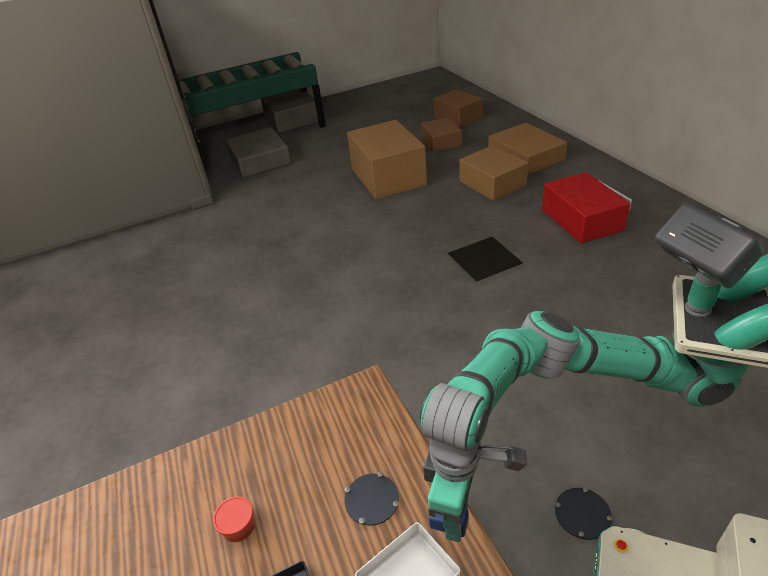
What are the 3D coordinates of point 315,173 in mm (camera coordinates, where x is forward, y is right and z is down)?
(4770, -583, -975)

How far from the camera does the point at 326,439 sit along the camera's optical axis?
169.3 centimetres

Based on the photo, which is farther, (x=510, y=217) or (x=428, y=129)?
(x=428, y=129)

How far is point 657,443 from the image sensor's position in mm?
2494

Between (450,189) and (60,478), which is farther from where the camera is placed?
(450,189)

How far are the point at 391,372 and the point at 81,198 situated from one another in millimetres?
2720

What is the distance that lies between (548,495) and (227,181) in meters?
3.655

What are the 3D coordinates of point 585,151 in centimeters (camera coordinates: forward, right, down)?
(461.7, 166.0, -112.5)

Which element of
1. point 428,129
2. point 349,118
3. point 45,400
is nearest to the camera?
point 45,400

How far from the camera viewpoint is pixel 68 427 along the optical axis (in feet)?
9.465

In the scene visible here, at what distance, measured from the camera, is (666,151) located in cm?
400.9

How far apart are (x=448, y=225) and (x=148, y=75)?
229.5 cm

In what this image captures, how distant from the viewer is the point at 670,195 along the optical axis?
13.125 ft

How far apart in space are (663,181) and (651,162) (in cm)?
16.9

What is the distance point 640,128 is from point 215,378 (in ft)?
11.345

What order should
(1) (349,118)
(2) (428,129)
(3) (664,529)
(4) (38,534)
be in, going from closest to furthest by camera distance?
(4) (38,534) → (3) (664,529) → (2) (428,129) → (1) (349,118)

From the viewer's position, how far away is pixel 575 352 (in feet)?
3.459

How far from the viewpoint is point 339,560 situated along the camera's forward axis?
1410mm

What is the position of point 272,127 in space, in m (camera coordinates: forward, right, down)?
(5.612, -1.117, -1.607)

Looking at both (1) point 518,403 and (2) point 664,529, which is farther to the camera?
(1) point 518,403

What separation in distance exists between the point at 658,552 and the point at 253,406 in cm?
189.6

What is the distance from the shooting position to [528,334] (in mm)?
987

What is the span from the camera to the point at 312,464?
64.21 inches
